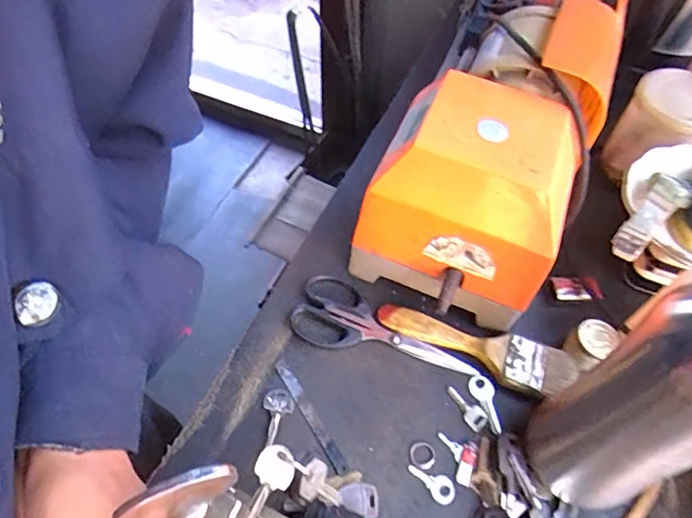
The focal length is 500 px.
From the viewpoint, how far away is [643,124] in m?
0.561

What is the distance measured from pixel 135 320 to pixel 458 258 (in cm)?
24.6

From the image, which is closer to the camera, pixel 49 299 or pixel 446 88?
pixel 49 299

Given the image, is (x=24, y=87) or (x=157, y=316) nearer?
(x=24, y=87)

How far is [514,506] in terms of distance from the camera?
38.8 cm

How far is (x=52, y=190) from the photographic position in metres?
0.196

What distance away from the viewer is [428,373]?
444 mm

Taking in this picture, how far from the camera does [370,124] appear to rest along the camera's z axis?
131.9 cm

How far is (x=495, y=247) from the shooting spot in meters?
0.383

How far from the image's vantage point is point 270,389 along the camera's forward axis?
424 millimetres

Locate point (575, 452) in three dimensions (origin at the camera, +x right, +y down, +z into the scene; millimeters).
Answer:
(164, 138, 361)

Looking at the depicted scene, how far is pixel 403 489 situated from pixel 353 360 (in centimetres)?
10.9

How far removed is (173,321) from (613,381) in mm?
281

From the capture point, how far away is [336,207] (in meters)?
0.524

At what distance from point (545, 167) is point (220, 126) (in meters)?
1.382

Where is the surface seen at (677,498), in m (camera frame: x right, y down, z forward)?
(0.260, 0.188, 0.395)

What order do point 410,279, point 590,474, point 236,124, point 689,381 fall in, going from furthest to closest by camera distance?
point 236,124
point 410,279
point 590,474
point 689,381

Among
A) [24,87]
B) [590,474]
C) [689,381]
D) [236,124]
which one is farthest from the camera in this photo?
[236,124]

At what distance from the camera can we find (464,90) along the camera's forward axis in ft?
1.361

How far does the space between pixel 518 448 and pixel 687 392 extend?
178 millimetres

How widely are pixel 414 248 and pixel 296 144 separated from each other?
124.1cm

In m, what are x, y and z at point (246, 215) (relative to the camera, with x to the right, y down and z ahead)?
(-0.287, -0.126, 1.444)

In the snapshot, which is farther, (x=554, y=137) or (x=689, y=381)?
(x=554, y=137)
